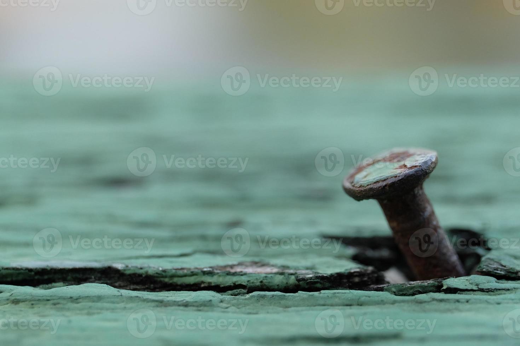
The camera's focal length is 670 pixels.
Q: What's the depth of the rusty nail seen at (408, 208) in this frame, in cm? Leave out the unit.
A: 6.2
